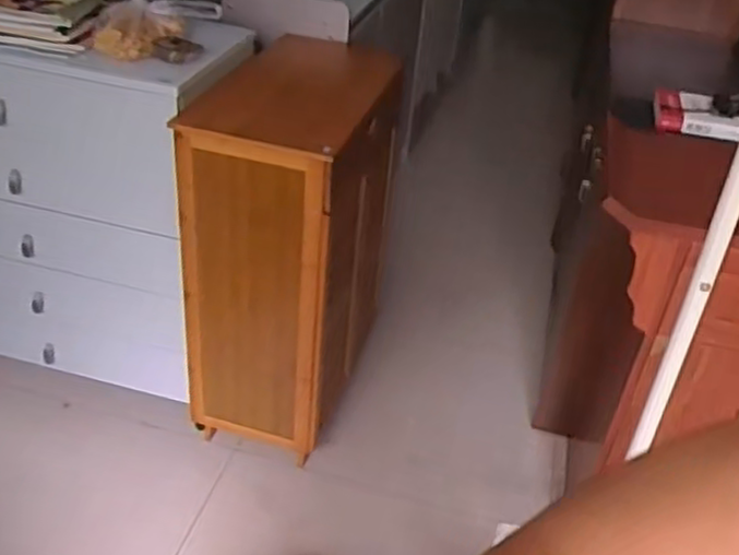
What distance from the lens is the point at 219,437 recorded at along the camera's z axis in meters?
1.890

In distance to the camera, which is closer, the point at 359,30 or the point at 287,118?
the point at 287,118

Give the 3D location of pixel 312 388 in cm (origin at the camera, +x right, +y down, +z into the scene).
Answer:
(-12.8, 24.8, 170.5)

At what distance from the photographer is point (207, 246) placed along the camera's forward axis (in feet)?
5.115

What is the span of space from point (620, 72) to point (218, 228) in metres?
1.424

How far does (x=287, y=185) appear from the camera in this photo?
4.941ft

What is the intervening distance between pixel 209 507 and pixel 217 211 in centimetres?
72.4

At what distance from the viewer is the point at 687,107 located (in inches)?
68.63

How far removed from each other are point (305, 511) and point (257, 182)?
0.806 m

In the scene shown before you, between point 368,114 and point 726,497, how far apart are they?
1.457 m

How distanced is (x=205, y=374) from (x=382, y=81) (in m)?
0.788

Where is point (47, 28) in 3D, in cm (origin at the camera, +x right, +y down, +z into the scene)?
(-66.1, -51.0, 154.5)

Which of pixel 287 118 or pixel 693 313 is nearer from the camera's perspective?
pixel 693 313

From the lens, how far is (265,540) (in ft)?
5.744

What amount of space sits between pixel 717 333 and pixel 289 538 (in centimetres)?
103.2

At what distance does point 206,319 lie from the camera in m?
1.680

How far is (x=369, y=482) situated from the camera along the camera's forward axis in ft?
6.309

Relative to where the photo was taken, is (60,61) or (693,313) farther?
(60,61)

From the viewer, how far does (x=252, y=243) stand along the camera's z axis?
5.231 feet

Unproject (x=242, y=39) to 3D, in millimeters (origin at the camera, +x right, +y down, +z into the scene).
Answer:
(-284, -532, 1688)

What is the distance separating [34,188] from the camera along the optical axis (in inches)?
68.21

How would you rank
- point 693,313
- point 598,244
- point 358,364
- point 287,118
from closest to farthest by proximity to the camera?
point 693,313 < point 287,118 < point 598,244 < point 358,364

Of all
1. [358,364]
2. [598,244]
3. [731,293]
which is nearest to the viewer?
[731,293]
